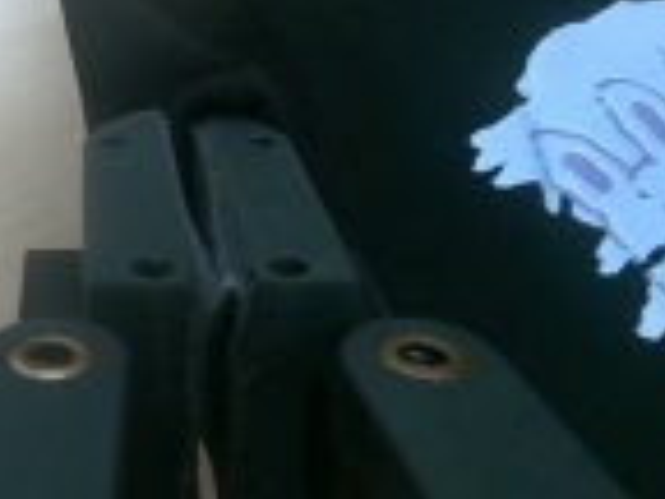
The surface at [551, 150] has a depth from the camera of twenty-eight centimetres.
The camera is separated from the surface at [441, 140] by twenty-seven centimetres.
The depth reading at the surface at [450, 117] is twenty-eight centimetres.
